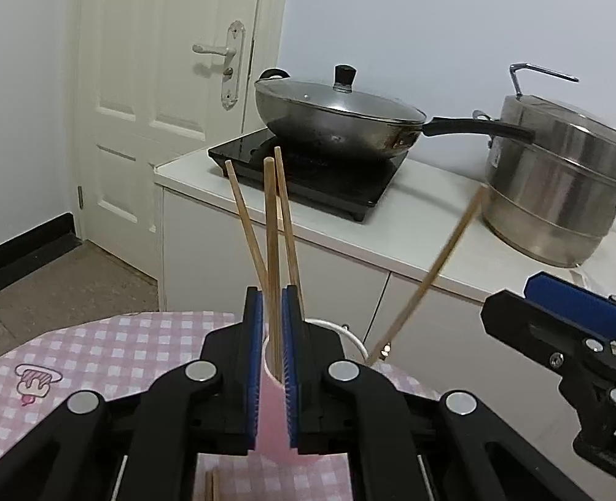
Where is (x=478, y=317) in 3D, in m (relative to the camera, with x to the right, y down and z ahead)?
(0.226, 0.093, 0.465)

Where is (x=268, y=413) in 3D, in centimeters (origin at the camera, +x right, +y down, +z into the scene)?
(-2.8, 12.6, 27.3)

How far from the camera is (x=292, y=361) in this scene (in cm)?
8.8

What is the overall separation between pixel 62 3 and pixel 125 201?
2.888 ft

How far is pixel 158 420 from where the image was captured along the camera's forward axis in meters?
0.064

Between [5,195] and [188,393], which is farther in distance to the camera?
[5,195]

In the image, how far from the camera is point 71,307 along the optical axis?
1234mm

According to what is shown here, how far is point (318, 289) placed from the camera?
1.785ft

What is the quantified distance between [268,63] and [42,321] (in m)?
1.179

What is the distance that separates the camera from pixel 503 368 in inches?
18.89

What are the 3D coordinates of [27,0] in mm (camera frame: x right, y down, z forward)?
(-1033, -902, 891)

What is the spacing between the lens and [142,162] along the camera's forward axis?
1245mm

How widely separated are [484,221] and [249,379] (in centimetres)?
65.3

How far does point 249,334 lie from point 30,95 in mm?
1601

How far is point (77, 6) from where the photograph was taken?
3.410 feet

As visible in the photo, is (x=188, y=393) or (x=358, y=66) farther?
(x=358, y=66)

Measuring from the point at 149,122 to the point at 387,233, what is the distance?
983mm

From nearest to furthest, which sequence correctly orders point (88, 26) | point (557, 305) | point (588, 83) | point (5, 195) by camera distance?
point (557, 305)
point (588, 83)
point (88, 26)
point (5, 195)

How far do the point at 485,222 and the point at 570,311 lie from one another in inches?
21.02

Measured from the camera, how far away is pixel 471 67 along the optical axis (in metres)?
0.733

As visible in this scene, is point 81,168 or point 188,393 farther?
point 81,168

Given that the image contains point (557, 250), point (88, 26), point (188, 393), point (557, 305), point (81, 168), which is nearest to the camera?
point (188, 393)

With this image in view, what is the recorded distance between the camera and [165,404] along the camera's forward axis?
0.227ft
